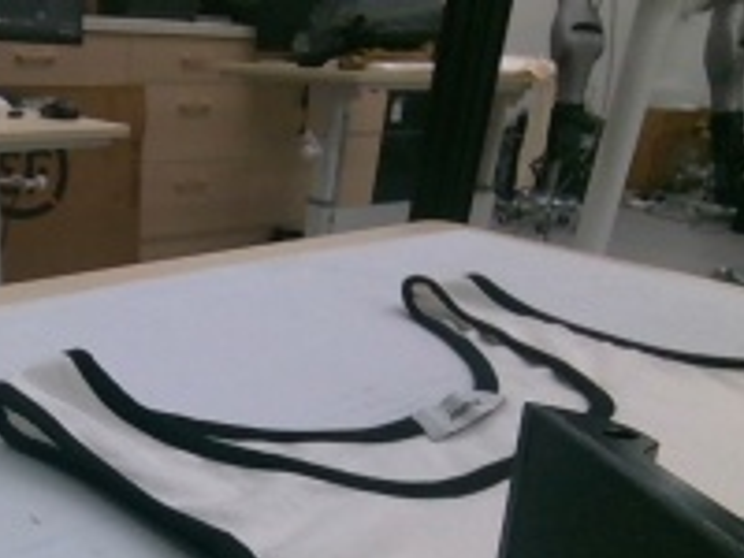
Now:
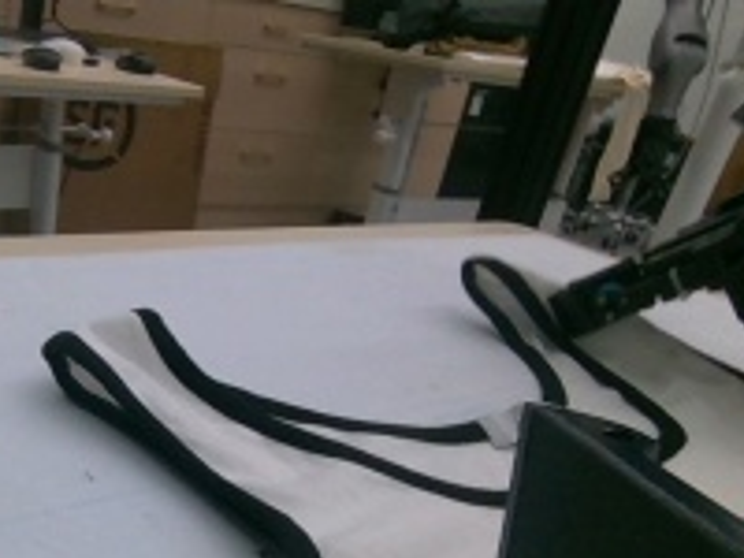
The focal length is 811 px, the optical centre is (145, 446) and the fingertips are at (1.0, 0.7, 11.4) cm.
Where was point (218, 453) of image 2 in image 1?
[158, 481]
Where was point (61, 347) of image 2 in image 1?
out of view
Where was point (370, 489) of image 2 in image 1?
[310, 496]
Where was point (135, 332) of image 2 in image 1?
[68, 373]
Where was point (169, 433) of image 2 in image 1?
[108, 467]
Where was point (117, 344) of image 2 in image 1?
[50, 386]
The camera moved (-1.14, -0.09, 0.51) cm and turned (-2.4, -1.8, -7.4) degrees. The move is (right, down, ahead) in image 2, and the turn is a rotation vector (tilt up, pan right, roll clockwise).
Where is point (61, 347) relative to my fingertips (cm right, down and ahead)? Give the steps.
Match in image 1: out of view, so can't triangulate
Estimated depth ≈ 28.3 cm
Right of the camera = (x − centre x) × depth ÷ focal length = (61 − 145) × 28.3 ÷ 811 = -2.9 cm
Down from the camera = (y − centre y) × depth ÷ focal length = (347 − 446) × 28.3 ÷ 811 = -3.5 cm
Offset = (right, down, depth) − fingertips = (-2.9, -3.5, 28.3) − (1.0, 0.7, 11.4) = (-3.9, -4.2, 16.9) cm
Would the fingertips close on that exact spot? no
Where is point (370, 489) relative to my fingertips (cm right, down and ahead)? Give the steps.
Match in image 1: (310, 496)
Lens distortion: small
Corrected for the turn = (310, 496) rotated by (2.4, 1.8, 7.4) degrees = (331, 485)
Shift in x = 331 − 370 = -39 px
Pixels from centre = 331 − 145 = 186 px
Depth = (focal length × move right − pixels from centre × move ahead) ÷ shift = (811 × (-1.14) − 186 × 0.51) ÷ (-39) = (-924.54 − 94.86) ÷ (-39) = -1019.4 ÷ (-39) = 26.1 cm
Right of the camera = (x − centre x) × depth ÷ focal length = (370 − 145) × 26.1 ÷ 811 = 7.2 cm
Down from the camera = (y − centre y) × depth ÷ focal length = (489 − 446) × 26.1 ÷ 811 = 1.4 cm
Offset = (right, down, depth) − fingertips = (7.2, 1.4, 26.1) − (1.0, 0.7, 11.4) = (6.2, 0.7, 14.7) cm
Would the fingertips close on that exact spot? no
